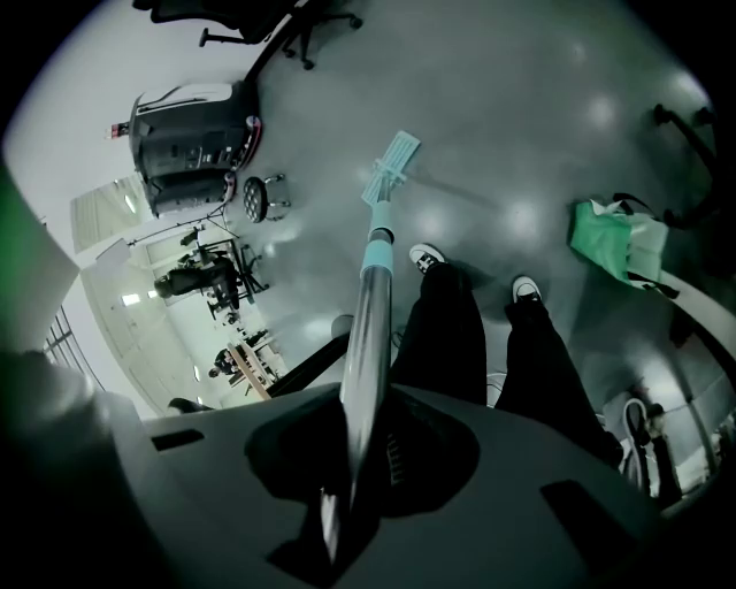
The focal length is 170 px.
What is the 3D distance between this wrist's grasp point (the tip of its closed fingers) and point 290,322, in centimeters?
211.7

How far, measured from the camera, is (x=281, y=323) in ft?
7.335

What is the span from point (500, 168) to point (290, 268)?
1.571m

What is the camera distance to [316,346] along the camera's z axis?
5.913 feet

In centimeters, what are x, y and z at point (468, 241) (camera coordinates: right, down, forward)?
(39.7, -21.3, 61.4)

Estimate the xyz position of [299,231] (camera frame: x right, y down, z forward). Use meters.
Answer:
(-0.507, -0.468, 1.195)

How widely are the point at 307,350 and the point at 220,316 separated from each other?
5823mm

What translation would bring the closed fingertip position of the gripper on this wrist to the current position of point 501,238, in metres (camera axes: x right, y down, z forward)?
(0.506, -0.263, 0.430)

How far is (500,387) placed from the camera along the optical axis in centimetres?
70.0

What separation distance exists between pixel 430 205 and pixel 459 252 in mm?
227

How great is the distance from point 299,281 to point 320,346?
0.735 meters

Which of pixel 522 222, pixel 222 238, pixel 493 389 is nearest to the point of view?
pixel 522 222

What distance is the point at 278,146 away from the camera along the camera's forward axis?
980mm

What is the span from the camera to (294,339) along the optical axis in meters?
2.147

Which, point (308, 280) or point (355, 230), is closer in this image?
point (355, 230)

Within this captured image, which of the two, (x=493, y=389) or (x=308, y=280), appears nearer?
(x=493, y=389)

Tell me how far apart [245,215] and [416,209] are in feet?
6.572

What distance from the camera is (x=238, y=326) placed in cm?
579.5

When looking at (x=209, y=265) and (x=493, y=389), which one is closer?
(x=493, y=389)

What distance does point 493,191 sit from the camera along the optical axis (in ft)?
1.601

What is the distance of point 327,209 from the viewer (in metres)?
0.963

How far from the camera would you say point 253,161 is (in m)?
1.221

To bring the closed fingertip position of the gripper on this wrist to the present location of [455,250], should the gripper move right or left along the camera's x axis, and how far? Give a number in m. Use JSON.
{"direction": "right", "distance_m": 0.369}

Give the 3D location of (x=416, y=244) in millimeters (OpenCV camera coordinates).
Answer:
(219, -226, 746)

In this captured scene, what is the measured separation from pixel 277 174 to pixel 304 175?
1.166ft

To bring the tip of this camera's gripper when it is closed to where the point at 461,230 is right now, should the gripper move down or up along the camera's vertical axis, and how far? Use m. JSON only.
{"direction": "up", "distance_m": 0.307}

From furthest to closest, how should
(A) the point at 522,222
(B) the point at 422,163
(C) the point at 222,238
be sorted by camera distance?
1. (C) the point at 222,238
2. (B) the point at 422,163
3. (A) the point at 522,222
